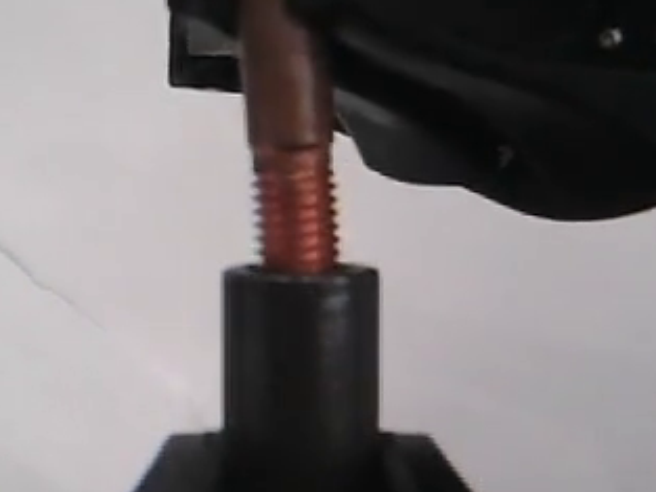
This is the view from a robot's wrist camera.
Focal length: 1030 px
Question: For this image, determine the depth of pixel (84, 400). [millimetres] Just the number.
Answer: 664

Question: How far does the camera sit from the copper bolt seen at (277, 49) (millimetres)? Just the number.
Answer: 117

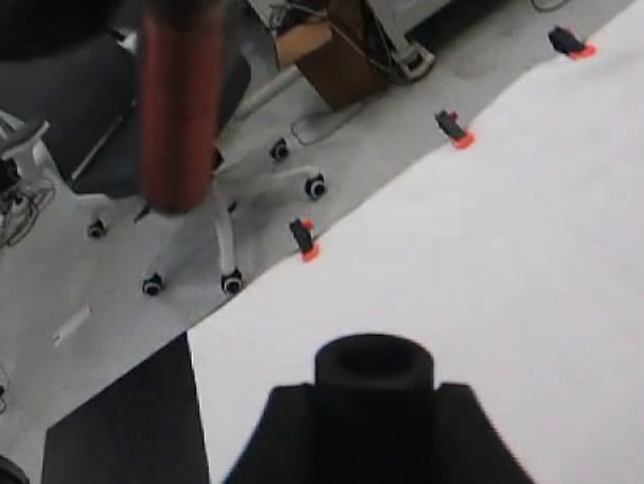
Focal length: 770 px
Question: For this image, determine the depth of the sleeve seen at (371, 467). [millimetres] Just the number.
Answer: 104

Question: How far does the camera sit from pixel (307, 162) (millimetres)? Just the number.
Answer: 2552

